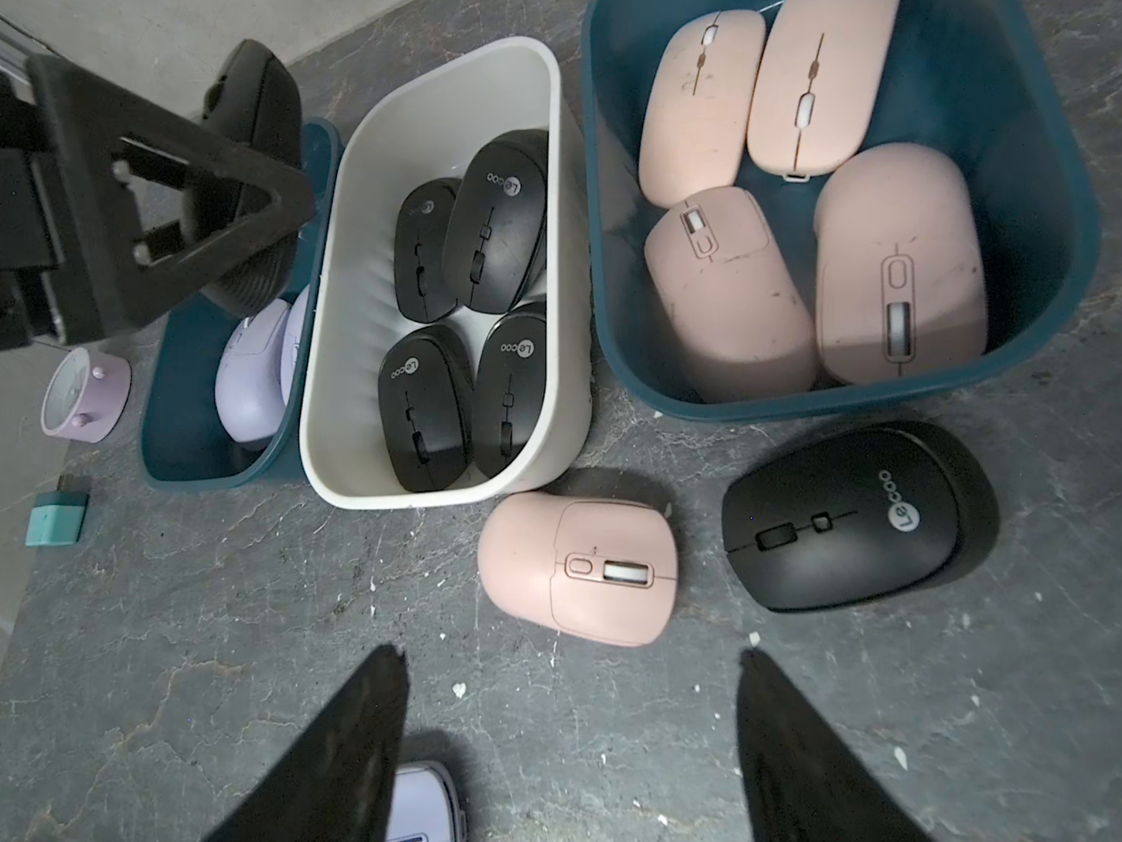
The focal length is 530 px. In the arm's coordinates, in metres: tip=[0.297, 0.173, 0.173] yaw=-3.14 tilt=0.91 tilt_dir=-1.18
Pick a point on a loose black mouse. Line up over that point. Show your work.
Loose black mouse: pixel (858, 519)
Where the gripper would land: (742, 620)
Offset right in the image: about 0.050 m
Offset up in the image: about 0.035 m
Image right, in the arm's axes = (cos(yaw), sin(yaw)) = (cos(-3.14), sin(-3.14)) = (-1.000, -0.002)
Image up, in the arm's axes = (-sin(yaw), cos(yaw)) = (0.002, -1.000)
Move = offset right * image right + offset up * image up = 0.050 * (-1.000, -0.002) + 0.035 * (0.002, -1.000) = (-0.050, -0.035) m
Goal = tip + move = (0.297, 0.173) + (-0.050, -0.035) = (0.247, 0.138) m
Length of the move = sqrt((-0.050)^2 + (-0.035)^2) = 0.061 m
Lined up already (within 0.02 m)? 0.061 >= 0.02, so no
